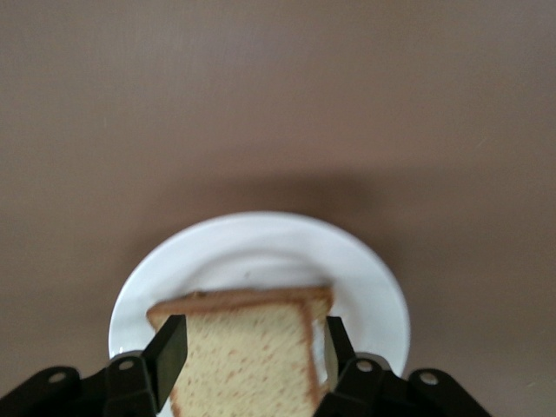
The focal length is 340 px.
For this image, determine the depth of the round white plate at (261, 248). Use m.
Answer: 0.250
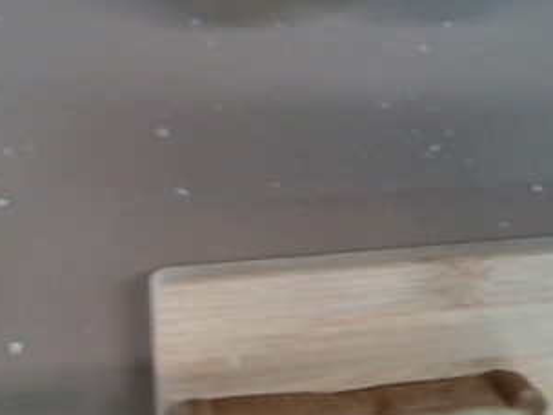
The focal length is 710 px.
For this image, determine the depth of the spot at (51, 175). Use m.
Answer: 0.207
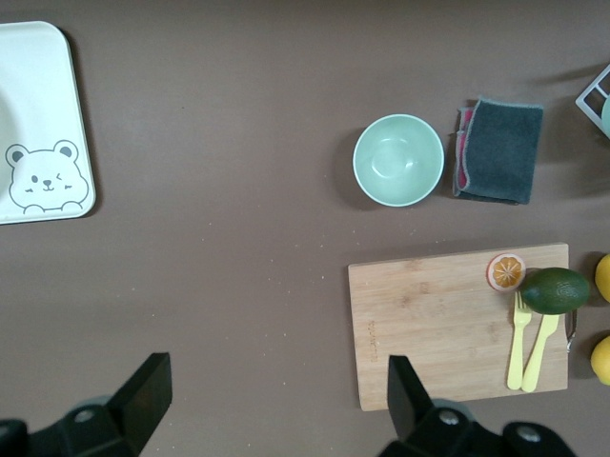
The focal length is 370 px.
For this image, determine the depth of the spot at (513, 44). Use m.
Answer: 0.515
